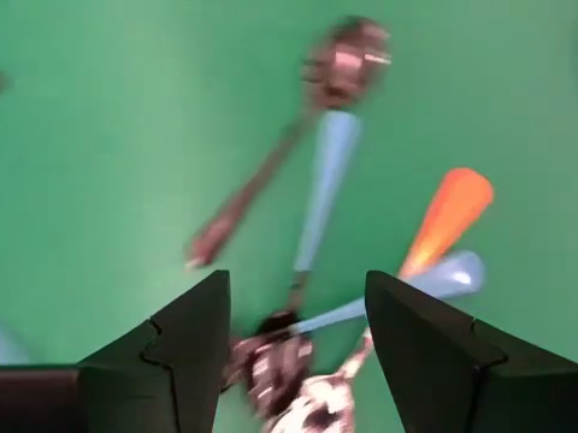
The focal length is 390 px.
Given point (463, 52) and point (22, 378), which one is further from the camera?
point (463, 52)

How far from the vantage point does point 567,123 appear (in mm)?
240

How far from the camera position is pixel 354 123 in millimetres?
236

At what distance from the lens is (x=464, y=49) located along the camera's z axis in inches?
9.72

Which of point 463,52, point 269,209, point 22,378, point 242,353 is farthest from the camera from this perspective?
point 463,52

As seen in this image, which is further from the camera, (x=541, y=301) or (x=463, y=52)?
(x=463, y=52)

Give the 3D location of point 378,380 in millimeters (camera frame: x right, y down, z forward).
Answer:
(48, 88, 212)

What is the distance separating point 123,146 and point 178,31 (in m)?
0.082

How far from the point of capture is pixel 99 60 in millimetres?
240

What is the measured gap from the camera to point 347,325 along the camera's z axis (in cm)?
21.6

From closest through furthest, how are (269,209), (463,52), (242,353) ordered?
(242,353) < (269,209) < (463,52)

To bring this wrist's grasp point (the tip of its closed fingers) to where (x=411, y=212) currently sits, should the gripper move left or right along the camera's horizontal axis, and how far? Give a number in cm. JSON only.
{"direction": "right", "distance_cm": 6.7}

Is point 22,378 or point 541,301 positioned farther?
point 541,301

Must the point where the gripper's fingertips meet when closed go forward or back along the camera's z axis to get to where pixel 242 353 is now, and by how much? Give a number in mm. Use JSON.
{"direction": "forward", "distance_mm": 95}

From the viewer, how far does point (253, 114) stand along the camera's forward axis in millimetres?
236

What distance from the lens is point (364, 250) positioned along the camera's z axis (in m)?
0.224

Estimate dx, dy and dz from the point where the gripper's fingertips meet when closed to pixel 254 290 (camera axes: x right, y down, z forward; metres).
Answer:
(-0.022, 0.021, 0.108)

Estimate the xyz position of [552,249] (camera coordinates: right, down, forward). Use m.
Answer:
(0.147, 0.019, 0.227)

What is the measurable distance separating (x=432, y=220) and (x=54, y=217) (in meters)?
0.221

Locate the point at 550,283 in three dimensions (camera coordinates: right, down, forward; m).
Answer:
(0.144, 0.037, 0.224)

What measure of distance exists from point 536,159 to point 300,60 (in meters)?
0.151

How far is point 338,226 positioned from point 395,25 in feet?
0.436

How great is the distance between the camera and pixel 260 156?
0.759ft

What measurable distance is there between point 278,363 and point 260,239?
0.222ft

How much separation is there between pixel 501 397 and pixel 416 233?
0.175 m

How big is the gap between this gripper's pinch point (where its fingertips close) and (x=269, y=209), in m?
0.120

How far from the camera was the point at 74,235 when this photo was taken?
0.220 m
